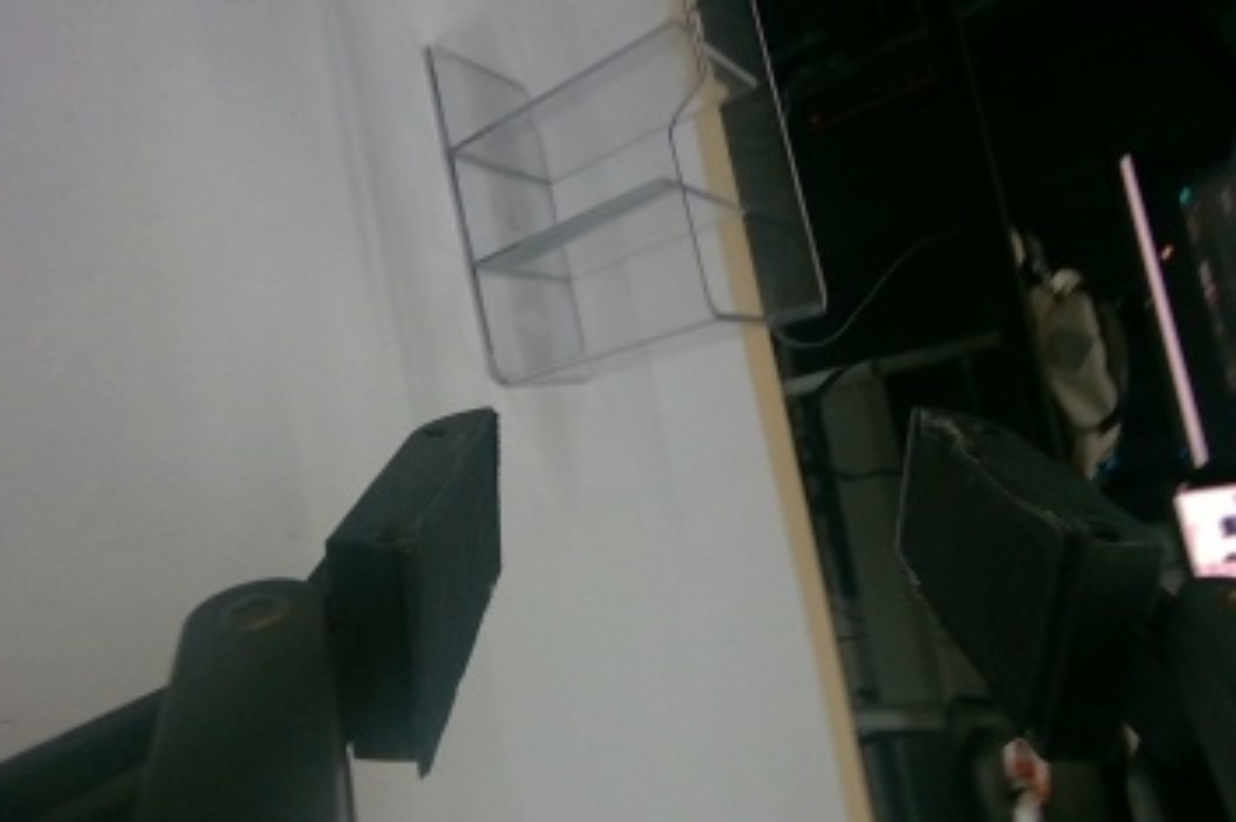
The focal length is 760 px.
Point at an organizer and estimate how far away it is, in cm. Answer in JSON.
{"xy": [632, 208], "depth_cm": 22.8}
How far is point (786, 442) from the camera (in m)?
0.510
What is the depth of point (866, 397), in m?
1.609
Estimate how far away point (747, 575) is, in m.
0.387
